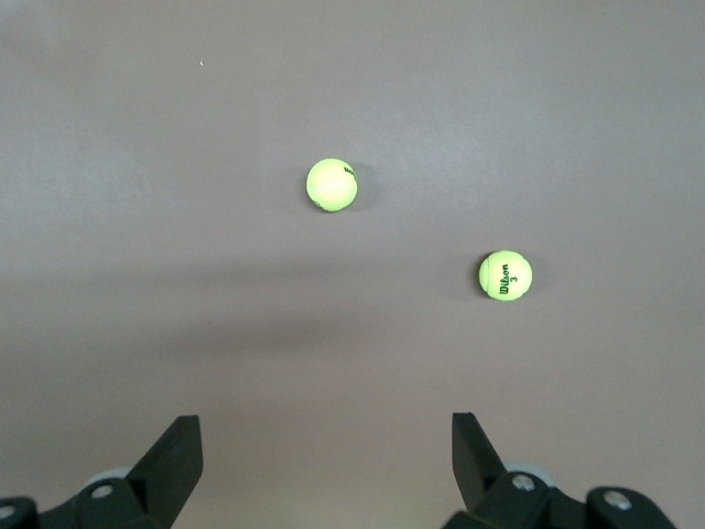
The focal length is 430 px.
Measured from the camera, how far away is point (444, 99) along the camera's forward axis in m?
0.578

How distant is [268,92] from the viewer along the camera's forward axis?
1.911 ft

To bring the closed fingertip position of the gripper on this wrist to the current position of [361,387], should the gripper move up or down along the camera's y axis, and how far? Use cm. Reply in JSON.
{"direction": "down", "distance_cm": 12.4}

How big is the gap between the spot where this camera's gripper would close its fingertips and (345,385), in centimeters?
49.9

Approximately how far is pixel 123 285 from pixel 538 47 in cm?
67.4

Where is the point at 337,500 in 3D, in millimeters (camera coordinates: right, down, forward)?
(-28, 377, 680)

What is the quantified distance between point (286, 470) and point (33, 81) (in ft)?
2.224

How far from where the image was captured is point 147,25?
572 millimetres

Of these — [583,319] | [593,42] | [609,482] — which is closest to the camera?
[593,42]

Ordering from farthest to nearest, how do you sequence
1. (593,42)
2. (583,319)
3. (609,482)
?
1. (609,482)
2. (583,319)
3. (593,42)

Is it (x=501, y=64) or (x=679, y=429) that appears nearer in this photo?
(x=501, y=64)

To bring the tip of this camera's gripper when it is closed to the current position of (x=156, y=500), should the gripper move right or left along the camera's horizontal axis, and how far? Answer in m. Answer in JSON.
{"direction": "left", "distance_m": 0.044}

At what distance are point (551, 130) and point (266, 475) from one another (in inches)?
26.36

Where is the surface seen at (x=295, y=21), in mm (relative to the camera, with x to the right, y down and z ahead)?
(-80, -328, 566)

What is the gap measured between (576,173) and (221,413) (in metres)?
0.632

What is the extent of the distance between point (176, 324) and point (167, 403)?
0.131 metres

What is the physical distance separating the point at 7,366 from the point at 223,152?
0.478 meters

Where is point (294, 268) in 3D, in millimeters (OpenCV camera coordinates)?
(-88, 3, 621)

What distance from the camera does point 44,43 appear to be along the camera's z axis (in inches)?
22.79

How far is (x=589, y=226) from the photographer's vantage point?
601mm

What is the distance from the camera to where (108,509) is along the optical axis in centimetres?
9.7

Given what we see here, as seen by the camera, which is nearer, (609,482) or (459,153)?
(459,153)

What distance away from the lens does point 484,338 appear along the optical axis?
0.631m

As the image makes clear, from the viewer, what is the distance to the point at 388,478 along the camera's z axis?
2.204ft

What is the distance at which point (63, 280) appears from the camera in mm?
632

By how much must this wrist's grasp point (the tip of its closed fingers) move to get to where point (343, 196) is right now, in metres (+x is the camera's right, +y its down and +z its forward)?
(-0.005, -0.149, 0.385)
